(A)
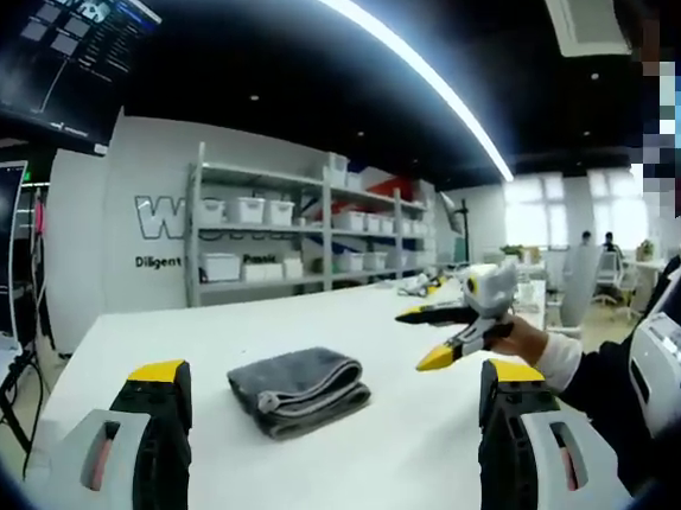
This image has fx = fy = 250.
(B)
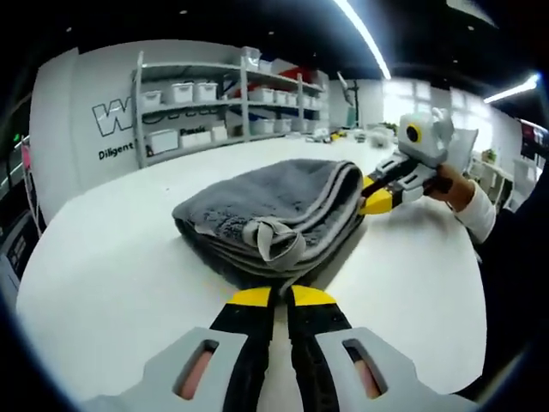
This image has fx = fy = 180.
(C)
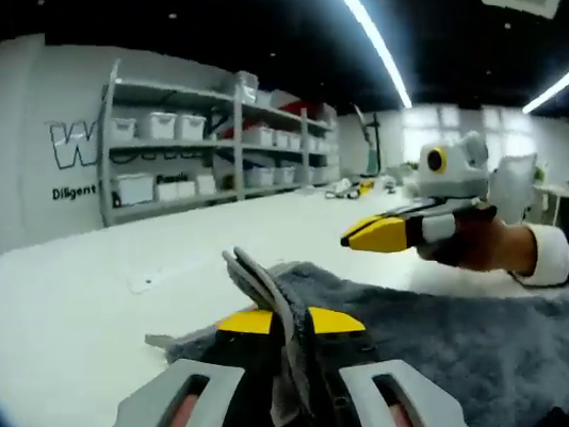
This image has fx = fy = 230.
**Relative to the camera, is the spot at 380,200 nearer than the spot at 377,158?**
Yes

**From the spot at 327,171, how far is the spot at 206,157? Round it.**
Around 2.7 metres, point to point.

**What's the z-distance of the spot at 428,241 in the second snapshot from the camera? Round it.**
Depth: 0.2 metres.

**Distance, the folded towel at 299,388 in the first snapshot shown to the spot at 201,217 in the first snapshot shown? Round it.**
That's roughly 2.3 metres.

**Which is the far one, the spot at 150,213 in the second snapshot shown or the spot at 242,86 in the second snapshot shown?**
Farther: the spot at 242,86 in the second snapshot shown

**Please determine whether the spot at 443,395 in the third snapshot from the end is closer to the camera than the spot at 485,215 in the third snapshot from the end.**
Yes

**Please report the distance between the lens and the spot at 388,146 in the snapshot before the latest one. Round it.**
Maybe 1.0 metres.

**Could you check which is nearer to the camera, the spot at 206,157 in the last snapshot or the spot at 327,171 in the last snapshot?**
The spot at 206,157 in the last snapshot, it seems.

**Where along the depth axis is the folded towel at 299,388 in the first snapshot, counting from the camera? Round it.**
0.3 metres from the camera.

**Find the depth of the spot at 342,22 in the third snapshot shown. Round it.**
About 2.1 metres from the camera.

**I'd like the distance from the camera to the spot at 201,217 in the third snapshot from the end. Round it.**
About 2.1 metres.

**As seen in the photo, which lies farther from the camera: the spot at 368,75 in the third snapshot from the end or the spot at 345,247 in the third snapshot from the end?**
I'd go with the spot at 345,247 in the third snapshot from the end.

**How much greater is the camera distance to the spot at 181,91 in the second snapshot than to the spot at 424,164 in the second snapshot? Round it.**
I'd say 1.4 metres.

